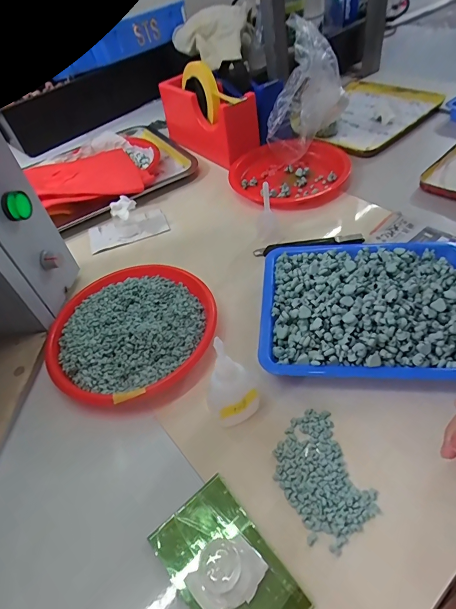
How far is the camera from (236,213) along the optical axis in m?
0.53

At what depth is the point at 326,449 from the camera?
29.8 centimetres

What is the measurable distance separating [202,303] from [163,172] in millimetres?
339

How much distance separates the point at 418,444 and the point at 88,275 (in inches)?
16.57

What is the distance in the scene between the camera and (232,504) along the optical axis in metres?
0.28

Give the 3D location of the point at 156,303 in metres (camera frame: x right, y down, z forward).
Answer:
(-0.082, -0.001, 0.420)

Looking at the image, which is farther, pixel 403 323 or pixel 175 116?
pixel 175 116

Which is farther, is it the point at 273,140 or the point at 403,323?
the point at 273,140

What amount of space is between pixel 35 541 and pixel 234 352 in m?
0.23

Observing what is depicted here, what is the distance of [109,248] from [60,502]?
33.4 centimetres

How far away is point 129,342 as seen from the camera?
1.235 ft

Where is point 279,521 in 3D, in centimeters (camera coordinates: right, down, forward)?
(3.9, 16.1, 27.2)

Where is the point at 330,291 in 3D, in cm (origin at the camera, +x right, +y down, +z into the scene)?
(10.1, -1.3, 36.0)

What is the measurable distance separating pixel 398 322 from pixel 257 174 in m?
0.38

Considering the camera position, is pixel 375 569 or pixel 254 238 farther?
pixel 254 238

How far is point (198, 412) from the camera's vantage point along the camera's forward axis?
0.33 metres

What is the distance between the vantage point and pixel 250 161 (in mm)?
593

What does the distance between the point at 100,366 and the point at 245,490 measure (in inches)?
7.24

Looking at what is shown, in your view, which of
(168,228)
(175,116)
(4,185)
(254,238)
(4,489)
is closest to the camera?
(4,489)

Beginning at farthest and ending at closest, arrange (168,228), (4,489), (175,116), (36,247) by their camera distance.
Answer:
1. (175,116)
2. (168,228)
3. (36,247)
4. (4,489)

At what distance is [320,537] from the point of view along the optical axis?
0.855 ft

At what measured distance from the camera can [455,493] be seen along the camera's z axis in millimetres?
266

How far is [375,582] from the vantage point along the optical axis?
24.2 centimetres
